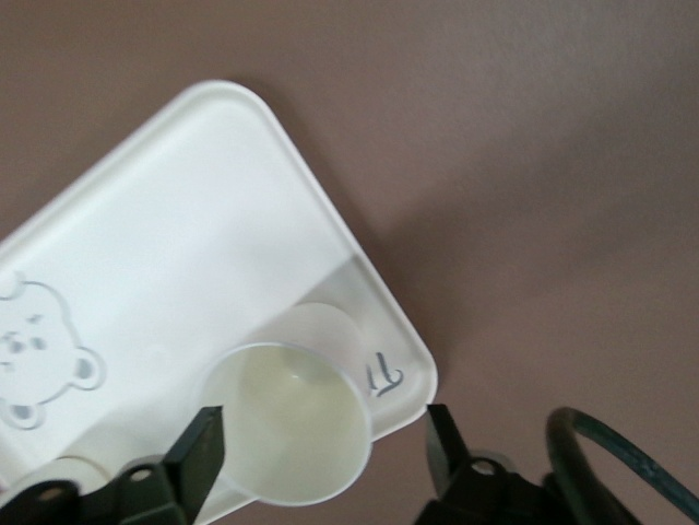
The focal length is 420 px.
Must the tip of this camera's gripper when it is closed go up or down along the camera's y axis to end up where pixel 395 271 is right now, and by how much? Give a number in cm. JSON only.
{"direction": "up", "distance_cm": 5.5}

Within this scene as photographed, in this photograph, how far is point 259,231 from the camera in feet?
0.789

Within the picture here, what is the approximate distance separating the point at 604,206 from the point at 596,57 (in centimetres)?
7.4

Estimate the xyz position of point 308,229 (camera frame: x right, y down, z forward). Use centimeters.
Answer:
(-2.4, -2.0, 23.7)

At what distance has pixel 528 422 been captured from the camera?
253 millimetres

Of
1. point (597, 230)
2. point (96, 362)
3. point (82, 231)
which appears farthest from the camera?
point (96, 362)

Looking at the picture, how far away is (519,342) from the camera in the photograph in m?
0.243

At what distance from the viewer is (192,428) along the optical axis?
13.5 centimetres

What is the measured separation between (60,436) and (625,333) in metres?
0.370

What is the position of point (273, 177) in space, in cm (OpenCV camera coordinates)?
(-4.3, -4.7, 23.2)

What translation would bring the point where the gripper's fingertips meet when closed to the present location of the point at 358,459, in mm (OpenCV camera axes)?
(14, 21, 11)

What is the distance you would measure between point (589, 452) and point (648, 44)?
0.226 metres

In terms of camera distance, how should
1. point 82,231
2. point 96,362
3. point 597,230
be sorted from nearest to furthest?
point 597,230 → point 82,231 → point 96,362

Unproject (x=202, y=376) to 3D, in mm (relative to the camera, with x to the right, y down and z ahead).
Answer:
(-95, 71, 267)

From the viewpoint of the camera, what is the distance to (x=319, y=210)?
23.4 centimetres

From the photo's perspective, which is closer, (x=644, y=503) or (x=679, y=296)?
(x=679, y=296)

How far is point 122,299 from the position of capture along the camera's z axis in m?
0.261

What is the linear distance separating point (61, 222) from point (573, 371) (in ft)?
1.034

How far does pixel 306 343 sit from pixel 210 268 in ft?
0.331

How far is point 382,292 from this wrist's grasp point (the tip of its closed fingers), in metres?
0.093

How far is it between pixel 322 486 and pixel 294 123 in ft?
0.590

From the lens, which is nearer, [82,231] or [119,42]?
[119,42]

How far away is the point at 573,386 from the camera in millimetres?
245

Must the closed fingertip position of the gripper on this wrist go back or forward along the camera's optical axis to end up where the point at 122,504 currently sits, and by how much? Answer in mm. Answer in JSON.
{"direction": "back", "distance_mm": 67}

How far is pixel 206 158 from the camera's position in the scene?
0.764 feet

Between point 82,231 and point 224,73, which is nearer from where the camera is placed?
point 224,73

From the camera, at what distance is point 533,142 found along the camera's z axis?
0.716 feet
